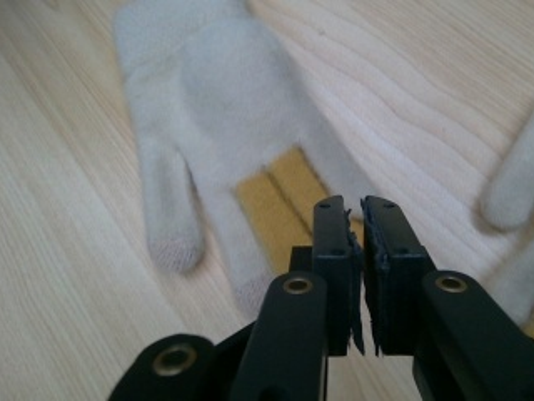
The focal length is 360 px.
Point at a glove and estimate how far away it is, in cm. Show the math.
Position in the image: (236, 136)
Edges: (143, 190), (303, 86)
Apparent span = √((303 − 143)² + (190 − 86)²) = 191 px
Real span ≈ 10.0 cm
Distance from the camera = focal length × real span ÷ apparent span = 360 × 10.0 ÷ 191 = 18.8 cm
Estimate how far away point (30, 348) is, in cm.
16.2
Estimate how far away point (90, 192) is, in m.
0.18
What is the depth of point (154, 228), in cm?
17.7
